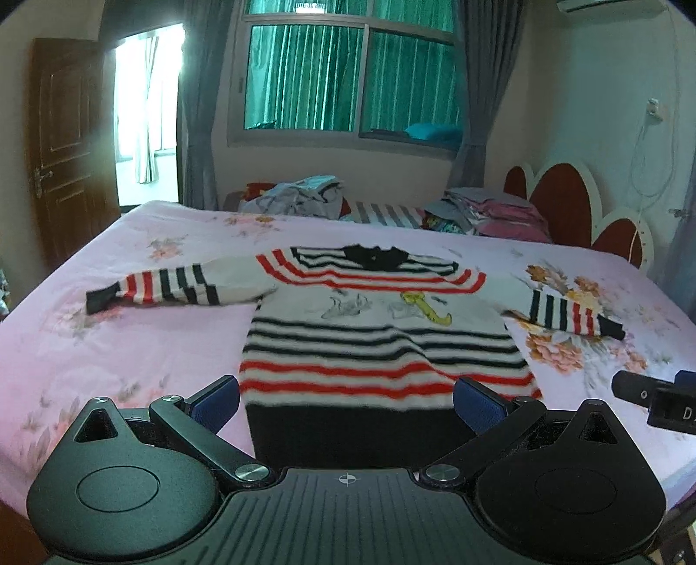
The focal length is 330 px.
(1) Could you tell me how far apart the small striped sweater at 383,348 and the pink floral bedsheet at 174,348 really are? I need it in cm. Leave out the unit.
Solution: 30.4
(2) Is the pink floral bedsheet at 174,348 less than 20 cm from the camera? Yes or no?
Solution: no
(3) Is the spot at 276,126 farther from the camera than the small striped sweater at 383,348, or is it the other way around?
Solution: spot at 276,126
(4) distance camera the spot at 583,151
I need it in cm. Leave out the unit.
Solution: 134.1
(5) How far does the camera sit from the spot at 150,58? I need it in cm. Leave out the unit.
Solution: 245.3
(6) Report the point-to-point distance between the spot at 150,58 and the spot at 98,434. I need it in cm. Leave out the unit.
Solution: 435.4
